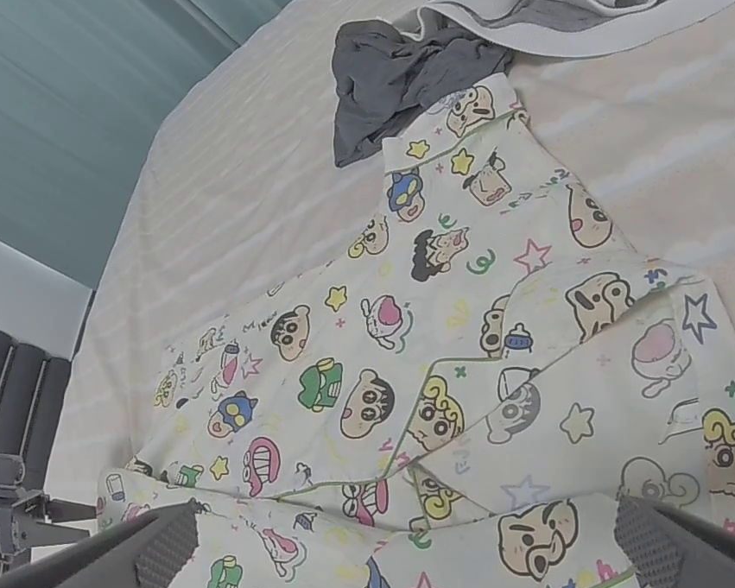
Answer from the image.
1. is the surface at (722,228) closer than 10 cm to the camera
no
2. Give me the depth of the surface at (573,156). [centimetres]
31.6 cm
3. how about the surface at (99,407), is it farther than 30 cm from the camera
yes
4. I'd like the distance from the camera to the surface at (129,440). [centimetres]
56.0 cm
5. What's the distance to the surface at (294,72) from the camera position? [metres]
0.802 m
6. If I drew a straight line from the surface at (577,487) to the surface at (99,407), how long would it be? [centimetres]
74.4 cm
